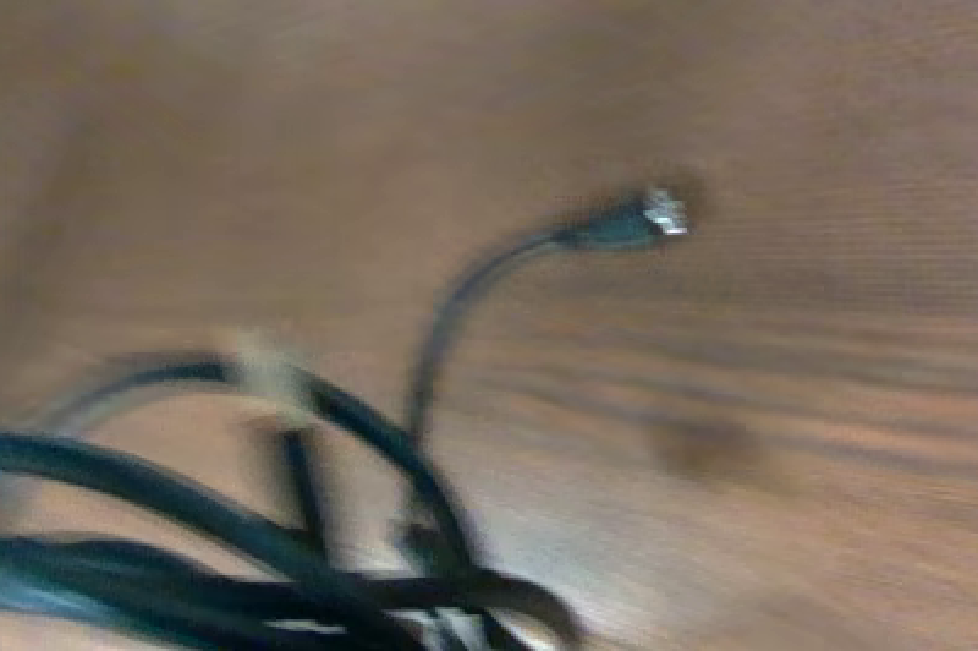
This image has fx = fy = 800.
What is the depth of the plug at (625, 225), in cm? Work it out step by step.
True size ≈ 4.1 cm
Endpoints: (569, 246), (682, 205)
Apparent size = √((682 − 569)² + (246 − 205)²) = 120 px
Depth = focal length × true size / apparent size = 800 × 4.1 / 120 = 27.3 cm
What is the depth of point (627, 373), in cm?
25.3
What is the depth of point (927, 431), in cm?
19.5
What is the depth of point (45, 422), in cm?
57.6
